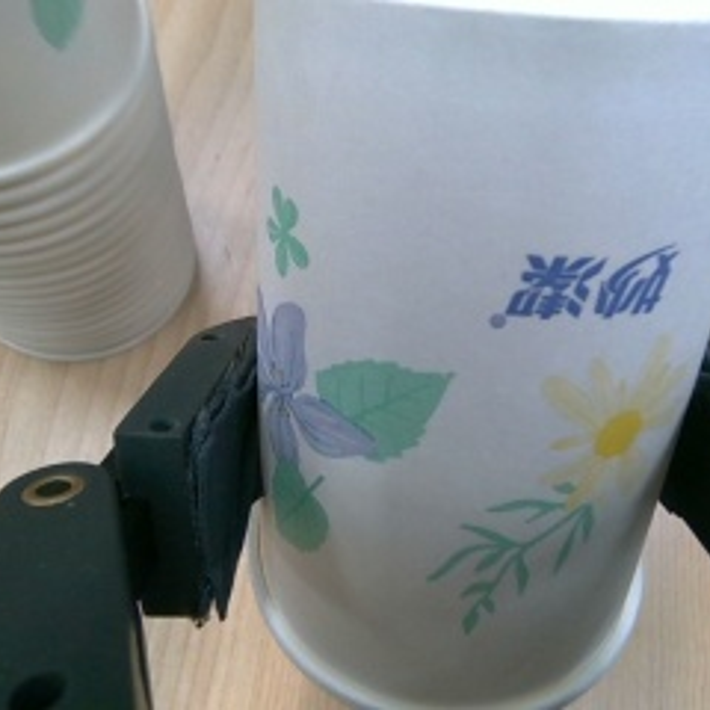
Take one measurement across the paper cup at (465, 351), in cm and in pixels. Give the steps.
Physical size ≈ 5.1 cm
Edge pixels: (260, 350), (701, 354)
Apparent size = sqrt((701 - 260)^2 + (354 - 350)^2) = 441 px
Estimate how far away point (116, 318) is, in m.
0.18
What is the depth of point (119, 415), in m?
0.20
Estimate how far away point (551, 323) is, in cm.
6.1
